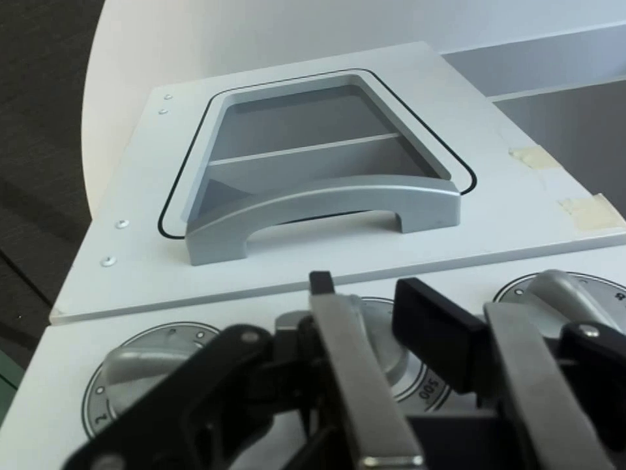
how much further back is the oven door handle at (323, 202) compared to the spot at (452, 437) 11.7 centimeters
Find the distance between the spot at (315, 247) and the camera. 21.8 centimeters
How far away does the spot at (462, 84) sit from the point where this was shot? 34.6 centimeters
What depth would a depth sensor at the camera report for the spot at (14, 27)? 105.7 centimeters
